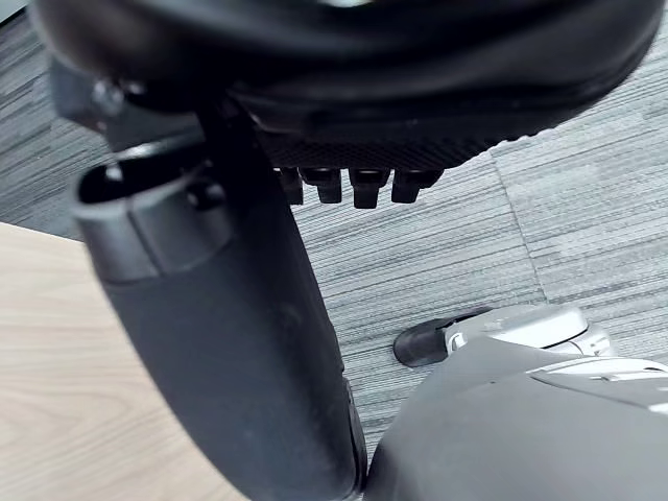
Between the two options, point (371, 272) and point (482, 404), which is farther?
point (371, 272)

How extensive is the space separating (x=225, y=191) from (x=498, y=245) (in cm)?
59.6

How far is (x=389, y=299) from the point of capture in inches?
23.60

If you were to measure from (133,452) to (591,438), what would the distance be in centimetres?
47.8

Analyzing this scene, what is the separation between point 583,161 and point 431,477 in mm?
645

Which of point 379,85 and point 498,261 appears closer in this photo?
point 379,85

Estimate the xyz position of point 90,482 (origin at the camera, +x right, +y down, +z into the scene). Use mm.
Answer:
(-267, 246, 331)

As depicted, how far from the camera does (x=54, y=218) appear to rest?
864mm

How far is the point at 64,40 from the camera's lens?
0.137ft

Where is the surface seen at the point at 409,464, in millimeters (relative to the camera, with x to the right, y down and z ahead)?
(24, 73, 109)

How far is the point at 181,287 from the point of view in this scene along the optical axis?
0.049 m

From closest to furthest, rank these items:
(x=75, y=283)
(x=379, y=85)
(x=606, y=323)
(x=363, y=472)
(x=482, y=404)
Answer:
(x=379, y=85)
(x=363, y=472)
(x=482, y=404)
(x=75, y=283)
(x=606, y=323)

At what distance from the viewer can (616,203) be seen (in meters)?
0.526

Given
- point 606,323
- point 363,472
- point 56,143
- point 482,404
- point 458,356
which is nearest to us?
point 363,472

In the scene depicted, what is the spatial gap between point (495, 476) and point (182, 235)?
11.0 cm

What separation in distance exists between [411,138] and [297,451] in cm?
7.1

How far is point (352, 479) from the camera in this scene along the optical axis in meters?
0.087

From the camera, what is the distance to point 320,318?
0.066m

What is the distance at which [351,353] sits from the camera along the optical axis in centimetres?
60.1

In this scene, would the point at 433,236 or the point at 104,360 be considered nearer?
the point at 104,360

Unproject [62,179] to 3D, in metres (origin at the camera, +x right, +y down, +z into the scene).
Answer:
(-0.779, -0.209, 0.882)

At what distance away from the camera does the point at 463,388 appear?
160 millimetres

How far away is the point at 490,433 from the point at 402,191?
97 mm
